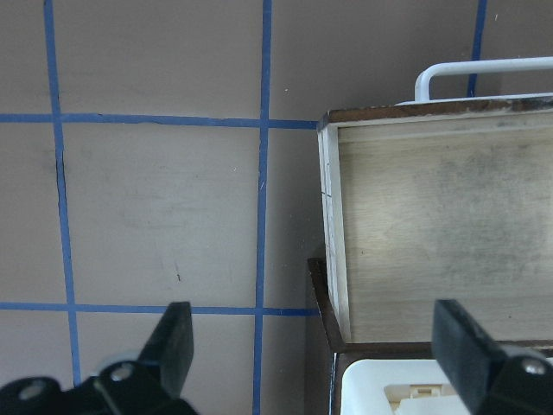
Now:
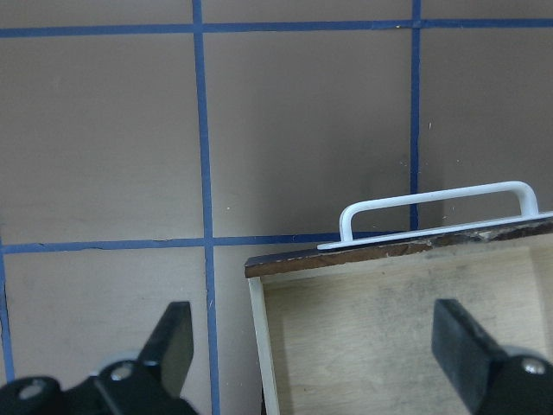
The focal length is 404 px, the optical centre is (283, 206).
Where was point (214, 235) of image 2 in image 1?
[270, 117]
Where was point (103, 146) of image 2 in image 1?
[164, 17]
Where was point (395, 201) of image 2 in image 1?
[474, 65]
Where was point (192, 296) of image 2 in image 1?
[245, 176]
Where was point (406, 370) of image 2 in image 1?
[459, 241]
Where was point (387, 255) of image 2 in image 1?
[468, 110]
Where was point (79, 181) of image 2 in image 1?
[140, 53]
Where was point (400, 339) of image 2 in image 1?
[457, 211]
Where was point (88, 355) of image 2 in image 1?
[142, 228]
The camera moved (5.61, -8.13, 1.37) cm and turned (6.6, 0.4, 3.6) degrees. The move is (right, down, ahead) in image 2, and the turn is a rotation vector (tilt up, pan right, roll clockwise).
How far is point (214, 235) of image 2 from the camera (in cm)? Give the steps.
In image 1: (270, 117)
Lens distortion: small
Without the rotation = (270, 117) rotated by (-6.6, -0.4, -3.6) degrees = (263, 166)
Parallax in y = 166 - 235 = -69 px
Pixels from centre = 166 - 206 = -40 px
Depth = (focal length * move down - pixels from centre * move ahead) / parallax = (404 * (-8.13) - (-40) * 1.37) / (-69) = (-3284.52 - (-54.8)) / (-69) = -3229.72 / (-69) = 46.8 cm
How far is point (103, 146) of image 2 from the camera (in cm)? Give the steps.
In image 1: (164, 17)
Lens distortion: small
Without the rotation = (164, 17) rotated by (-6.6, -0.4, -3.6) degrees = (157, 78)
Parallax in y = 78 - 146 = -68 px
Pixels from centre = 78 - 206 = -128 px
Depth = (focal length * move down - pixels from centre * move ahead) / parallax = (404 * (-8.13) - (-128) * 1.37) / (-68) = (-3284.52 - (-175.36)) / (-68) = -3109.16 / (-68) = 45.7 cm
